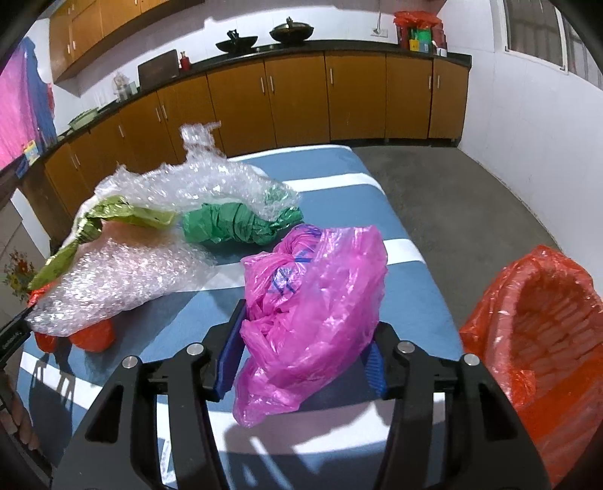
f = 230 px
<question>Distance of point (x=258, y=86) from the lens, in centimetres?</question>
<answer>Around 120.4 centimetres.</answer>
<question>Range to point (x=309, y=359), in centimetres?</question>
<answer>Roughly 7.1 centimetres from the viewpoint.</answer>
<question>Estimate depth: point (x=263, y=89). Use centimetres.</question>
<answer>I'd estimate 122.2 centimetres.</answer>
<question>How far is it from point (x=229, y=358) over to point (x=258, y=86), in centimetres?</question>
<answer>Straight line: 155.4 centimetres.</answer>
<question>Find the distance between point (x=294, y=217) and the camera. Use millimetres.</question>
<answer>About 217 millimetres.</answer>
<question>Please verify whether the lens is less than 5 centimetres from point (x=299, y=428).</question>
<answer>no</answer>
